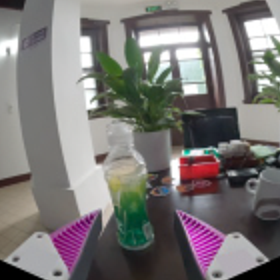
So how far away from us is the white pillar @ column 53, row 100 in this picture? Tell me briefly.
1.22 meters from the camera.

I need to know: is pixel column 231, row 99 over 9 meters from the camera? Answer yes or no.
No.

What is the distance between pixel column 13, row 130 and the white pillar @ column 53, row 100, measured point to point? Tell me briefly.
approx 2.36 meters

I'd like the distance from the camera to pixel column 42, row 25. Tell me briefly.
It's roughly 1.08 meters from the lens.

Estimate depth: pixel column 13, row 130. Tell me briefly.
It's 2.74 meters away.

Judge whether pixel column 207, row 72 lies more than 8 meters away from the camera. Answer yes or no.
No.

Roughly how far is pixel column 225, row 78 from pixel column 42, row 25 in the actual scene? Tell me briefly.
Close to 3.85 meters.

